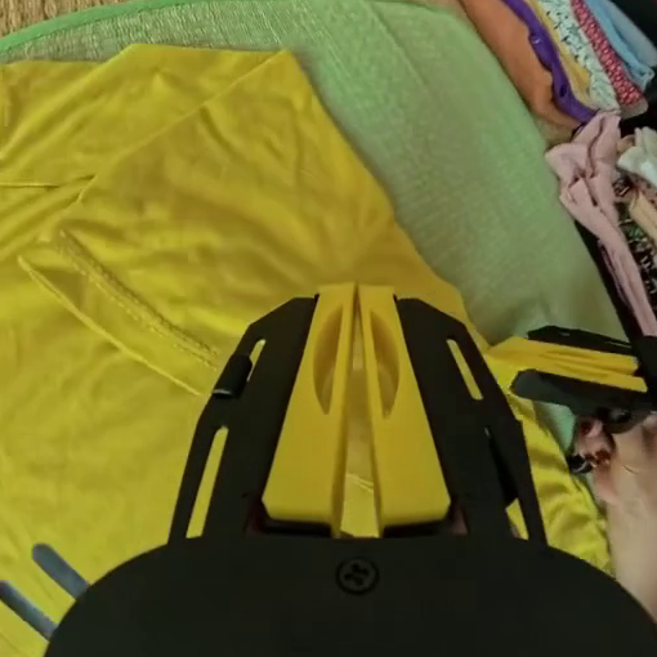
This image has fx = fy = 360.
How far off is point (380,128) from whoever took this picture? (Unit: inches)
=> About 8.8 in
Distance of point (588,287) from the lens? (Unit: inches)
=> About 13.5 in
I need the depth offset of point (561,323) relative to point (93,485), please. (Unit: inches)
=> About 7.1 in
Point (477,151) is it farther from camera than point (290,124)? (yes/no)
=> Yes
